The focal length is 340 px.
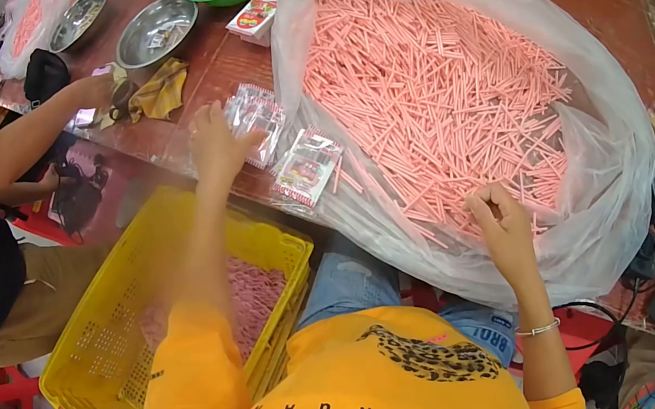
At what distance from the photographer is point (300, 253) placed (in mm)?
651

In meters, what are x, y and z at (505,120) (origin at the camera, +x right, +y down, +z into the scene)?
(0.284, -0.134, 0.472)

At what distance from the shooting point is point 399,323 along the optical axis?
17.62 inches

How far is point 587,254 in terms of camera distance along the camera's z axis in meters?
0.392

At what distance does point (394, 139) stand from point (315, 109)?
0.431 feet

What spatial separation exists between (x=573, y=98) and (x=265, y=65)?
0.566m

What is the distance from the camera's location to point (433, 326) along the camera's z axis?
42.3cm

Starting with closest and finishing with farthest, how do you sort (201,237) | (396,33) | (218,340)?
(218,340) < (201,237) < (396,33)

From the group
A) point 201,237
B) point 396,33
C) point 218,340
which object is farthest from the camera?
point 396,33

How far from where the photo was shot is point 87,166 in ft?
2.713

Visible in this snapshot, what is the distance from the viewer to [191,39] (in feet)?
2.011

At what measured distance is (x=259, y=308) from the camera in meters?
0.783

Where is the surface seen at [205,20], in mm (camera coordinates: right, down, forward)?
(-265, -405, 625)

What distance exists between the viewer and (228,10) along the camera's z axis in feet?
2.156

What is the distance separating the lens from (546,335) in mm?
310

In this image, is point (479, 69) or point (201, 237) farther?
point (479, 69)

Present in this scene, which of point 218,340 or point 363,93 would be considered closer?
point 218,340

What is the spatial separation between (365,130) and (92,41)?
2.615 feet

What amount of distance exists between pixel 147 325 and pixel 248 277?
31.9 centimetres

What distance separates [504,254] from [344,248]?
36.0 cm

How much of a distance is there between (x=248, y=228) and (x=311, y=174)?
251 millimetres

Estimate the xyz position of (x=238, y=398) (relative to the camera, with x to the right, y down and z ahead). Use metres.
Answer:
(-0.086, 0.190, 0.281)
